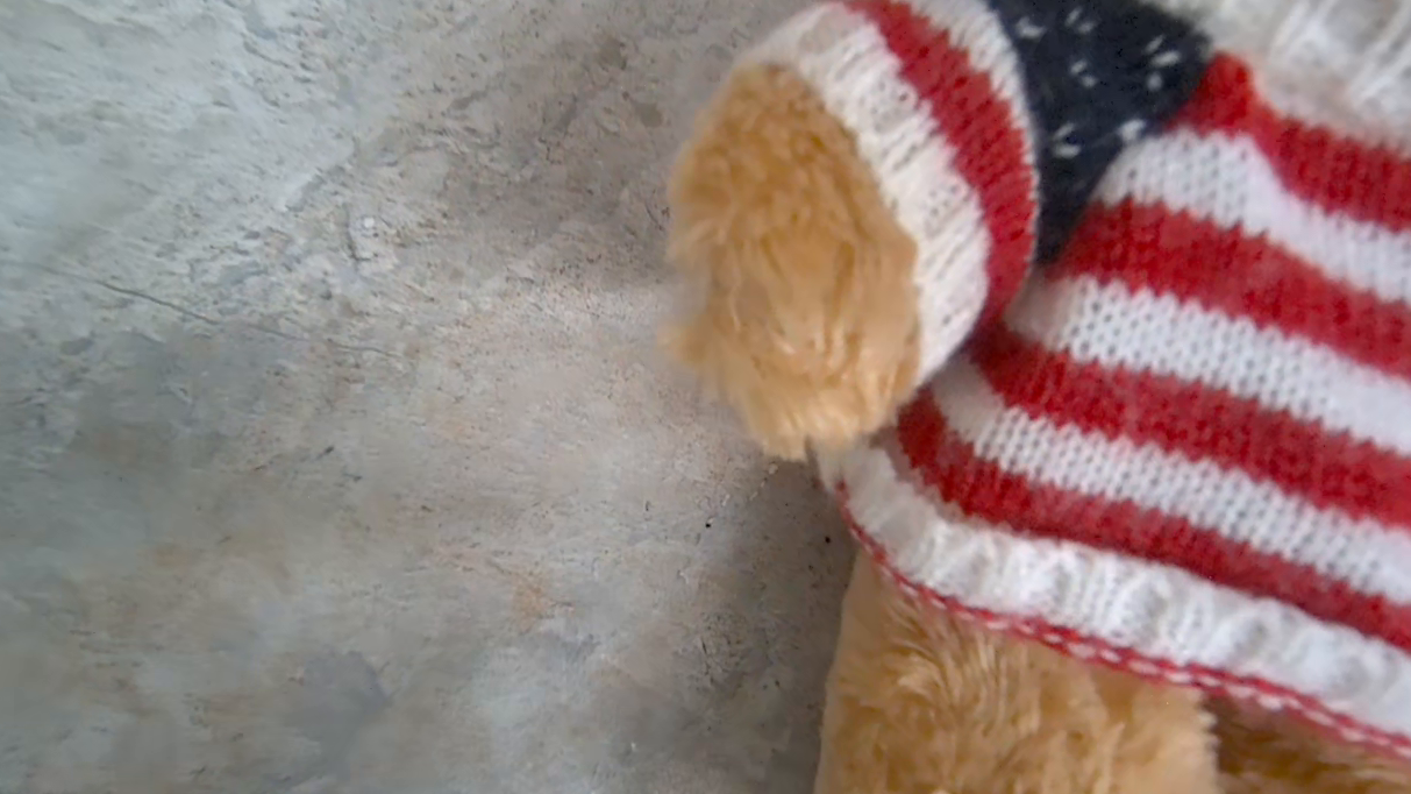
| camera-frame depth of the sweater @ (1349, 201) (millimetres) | 94 |
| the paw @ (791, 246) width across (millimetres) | 30 |
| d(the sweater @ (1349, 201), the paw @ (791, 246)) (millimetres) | 69 |
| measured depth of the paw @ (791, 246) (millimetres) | 90 |
